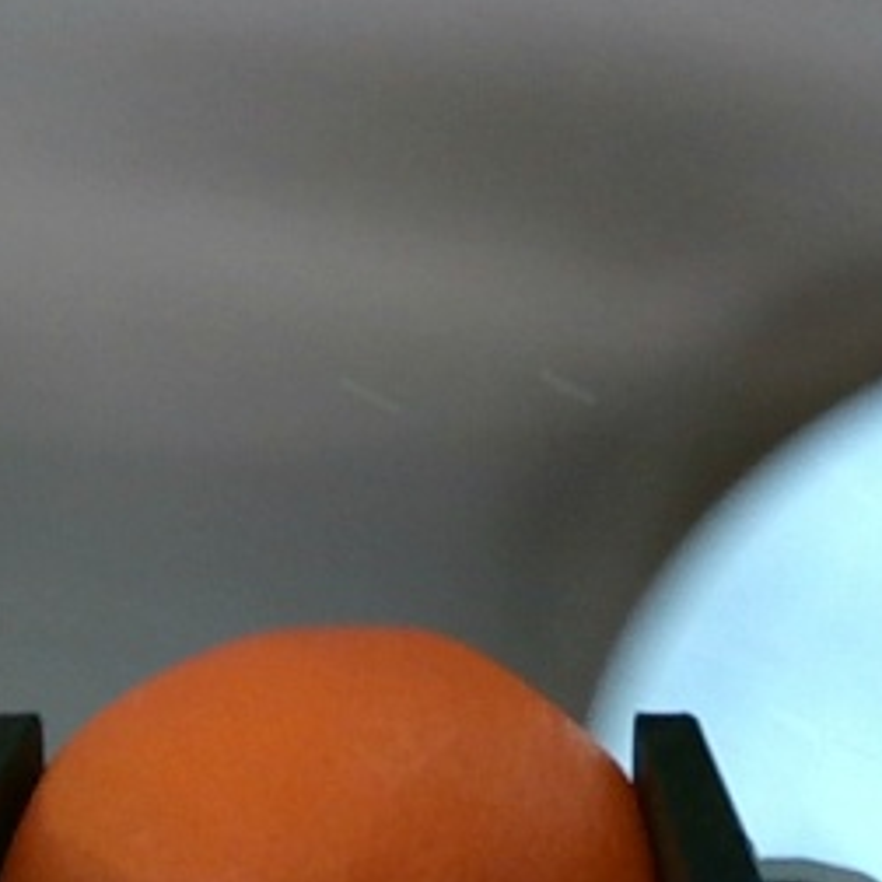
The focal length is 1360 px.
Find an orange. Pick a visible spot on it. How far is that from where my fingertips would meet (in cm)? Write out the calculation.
Where the fingertips would meet: pixel (335, 769), depth ≈ 16.4 cm
Orange: pixel (334, 855), depth ≈ 12.1 cm
Ahead = object depth - fingertip depth = 12.1 - 16.4 = -4.3 cm
Right of the fingertips ≈ 0.3 cm
Down from the fingertips ≈ -0.9 cm
Distance = √(ahead² + right² + down²) = √((-4.3)² + 0.3² + (-0.9)²) = 4.4 cm
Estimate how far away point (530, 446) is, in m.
0.290
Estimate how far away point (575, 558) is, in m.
0.299
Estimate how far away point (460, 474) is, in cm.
29.2
